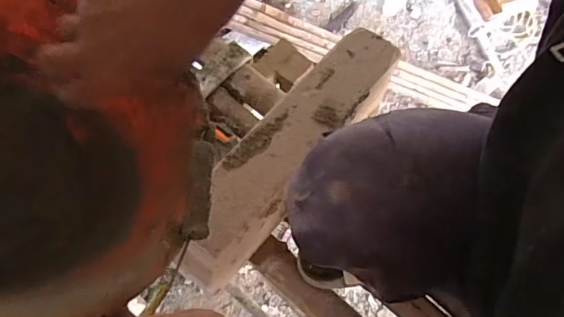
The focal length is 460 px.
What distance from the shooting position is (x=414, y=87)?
2.548 meters

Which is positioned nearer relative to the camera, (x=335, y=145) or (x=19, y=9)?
(x=335, y=145)

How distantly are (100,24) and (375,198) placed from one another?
0.704ft

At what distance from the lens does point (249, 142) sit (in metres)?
0.530

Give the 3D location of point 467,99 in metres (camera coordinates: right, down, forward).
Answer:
(1.053, -0.337, 2.600)

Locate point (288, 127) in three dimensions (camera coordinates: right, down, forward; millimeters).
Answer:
(7, -37, 538)

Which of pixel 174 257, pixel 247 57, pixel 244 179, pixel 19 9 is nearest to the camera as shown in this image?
pixel 174 257

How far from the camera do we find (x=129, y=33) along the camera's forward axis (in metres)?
0.306

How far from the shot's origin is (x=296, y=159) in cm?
52.7

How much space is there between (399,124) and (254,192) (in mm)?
218

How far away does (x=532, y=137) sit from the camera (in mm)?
287

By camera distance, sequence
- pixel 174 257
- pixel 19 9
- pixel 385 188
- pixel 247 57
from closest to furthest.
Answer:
pixel 385 188, pixel 174 257, pixel 19 9, pixel 247 57

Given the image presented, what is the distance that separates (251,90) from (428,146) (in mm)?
484

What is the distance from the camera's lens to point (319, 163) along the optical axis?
0.336 m

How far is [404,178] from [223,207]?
0.255m

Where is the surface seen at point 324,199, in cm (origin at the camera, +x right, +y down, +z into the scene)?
(3.0, 2.9, 31.6)

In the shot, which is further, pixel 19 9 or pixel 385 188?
pixel 19 9

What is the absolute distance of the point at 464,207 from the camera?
0.337 meters

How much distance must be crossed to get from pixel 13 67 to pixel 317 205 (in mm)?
331

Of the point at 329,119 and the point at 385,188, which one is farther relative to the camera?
the point at 329,119

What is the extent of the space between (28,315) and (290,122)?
0.342 m

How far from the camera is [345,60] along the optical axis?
1.863 ft

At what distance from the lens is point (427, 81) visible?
255.0 cm
